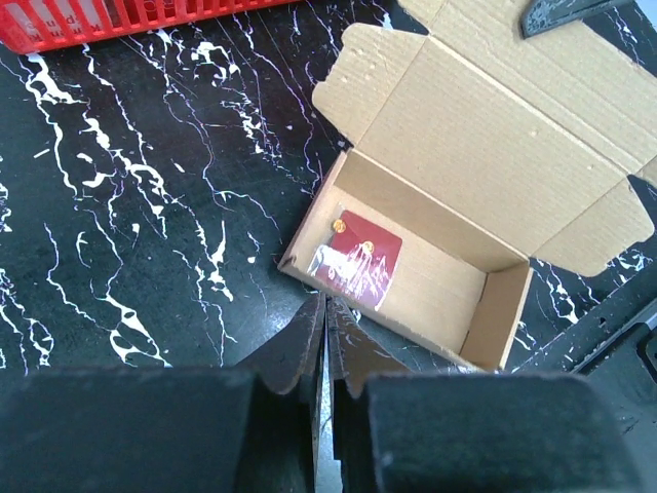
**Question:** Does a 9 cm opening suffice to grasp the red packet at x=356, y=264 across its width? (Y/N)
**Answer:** Y.

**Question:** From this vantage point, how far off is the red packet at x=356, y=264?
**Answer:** Approximately 33.2 cm.

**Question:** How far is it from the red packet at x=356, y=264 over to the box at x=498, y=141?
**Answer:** Approximately 14.0 cm.

